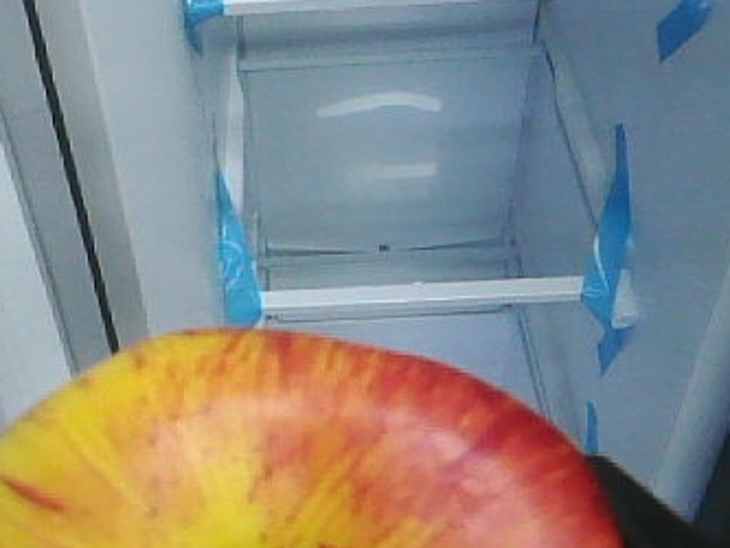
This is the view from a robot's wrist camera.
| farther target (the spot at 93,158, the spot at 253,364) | the spot at 93,158 |
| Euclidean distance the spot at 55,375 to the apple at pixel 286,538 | 34.8 centimeters |
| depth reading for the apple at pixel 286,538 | 8.3 centimeters |
